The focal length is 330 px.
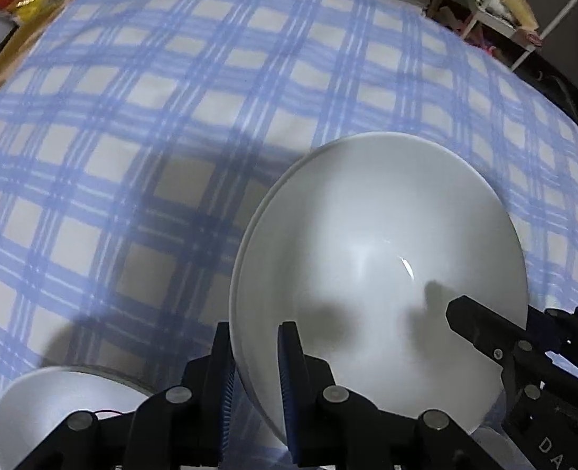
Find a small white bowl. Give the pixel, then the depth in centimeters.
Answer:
[63, 407], 12.4 centimeters

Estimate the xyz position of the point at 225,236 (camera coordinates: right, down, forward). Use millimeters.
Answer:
(-35, 0, 178)

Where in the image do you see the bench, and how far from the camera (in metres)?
(158, 116), 0.190 metres

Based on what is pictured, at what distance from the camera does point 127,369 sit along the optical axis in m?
0.153

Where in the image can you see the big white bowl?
[380, 275]

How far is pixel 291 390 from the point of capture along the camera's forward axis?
81mm

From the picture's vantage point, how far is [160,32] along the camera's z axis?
0.704 feet

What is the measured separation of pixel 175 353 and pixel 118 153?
0.126m

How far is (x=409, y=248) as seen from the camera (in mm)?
170

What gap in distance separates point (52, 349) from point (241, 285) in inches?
5.43

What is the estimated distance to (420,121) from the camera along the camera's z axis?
0.723 ft

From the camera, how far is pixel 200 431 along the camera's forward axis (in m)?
0.066

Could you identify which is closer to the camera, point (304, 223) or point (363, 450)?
point (363, 450)

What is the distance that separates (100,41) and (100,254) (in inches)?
7.47

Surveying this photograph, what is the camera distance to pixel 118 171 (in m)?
0.176

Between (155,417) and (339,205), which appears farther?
(339,205)

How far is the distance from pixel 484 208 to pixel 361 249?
2.72 inches

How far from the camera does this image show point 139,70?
200 millimetres

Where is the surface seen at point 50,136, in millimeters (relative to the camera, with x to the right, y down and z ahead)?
(-166, -73, 178)

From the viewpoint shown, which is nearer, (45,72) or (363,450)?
(363,450)
